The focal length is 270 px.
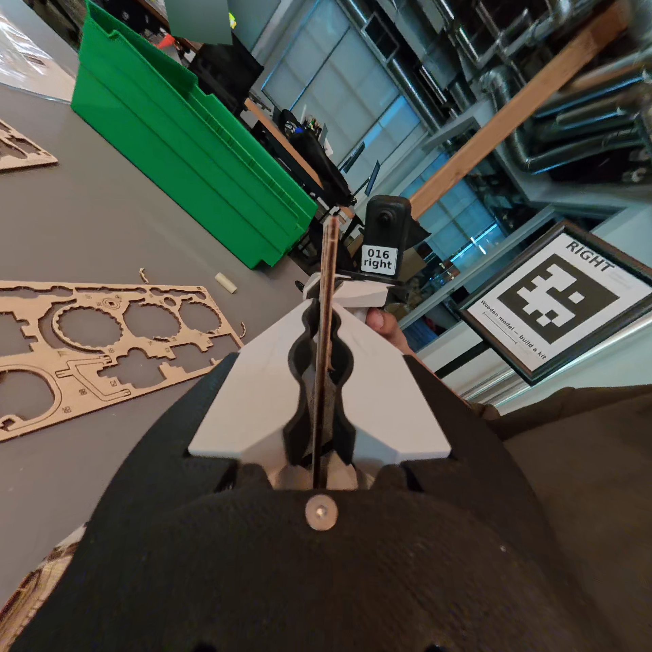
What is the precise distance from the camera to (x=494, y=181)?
491.3 centimetres

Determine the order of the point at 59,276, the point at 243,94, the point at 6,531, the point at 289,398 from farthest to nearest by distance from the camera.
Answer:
the point at 243,94 → the point at 59,276 → the point at 6,531 → the point at 289,398

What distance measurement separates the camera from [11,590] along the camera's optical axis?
0.096 m

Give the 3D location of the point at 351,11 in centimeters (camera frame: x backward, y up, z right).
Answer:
(-460.5, 529.6, 42.6)

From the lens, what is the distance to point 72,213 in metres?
0.220

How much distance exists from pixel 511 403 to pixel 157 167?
282.0cm

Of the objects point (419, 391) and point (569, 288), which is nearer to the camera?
point (419, 391)

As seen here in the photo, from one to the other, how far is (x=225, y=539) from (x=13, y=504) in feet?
0.420

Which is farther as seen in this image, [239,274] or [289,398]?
[239,274]

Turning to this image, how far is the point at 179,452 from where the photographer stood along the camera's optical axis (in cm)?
6.4

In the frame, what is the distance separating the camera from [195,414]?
0.240 feet

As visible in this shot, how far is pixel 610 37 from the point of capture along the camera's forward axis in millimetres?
1907

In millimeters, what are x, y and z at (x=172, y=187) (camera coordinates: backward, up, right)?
(-340, 171, -190)

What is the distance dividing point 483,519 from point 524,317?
726 mm

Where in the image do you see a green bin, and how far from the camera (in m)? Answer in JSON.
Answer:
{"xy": [183, 141], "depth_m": 0.311}

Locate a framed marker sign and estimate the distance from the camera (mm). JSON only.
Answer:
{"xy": [561, 300], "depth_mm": 603}

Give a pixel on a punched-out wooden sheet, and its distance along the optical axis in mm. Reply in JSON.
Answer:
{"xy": [106, 346], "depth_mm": 173}

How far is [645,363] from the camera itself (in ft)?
6.578

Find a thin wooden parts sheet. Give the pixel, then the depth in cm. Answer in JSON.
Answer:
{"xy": [326, 261], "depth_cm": 11.5}

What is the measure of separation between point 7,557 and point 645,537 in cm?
31.8

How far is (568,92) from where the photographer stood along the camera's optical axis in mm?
2064
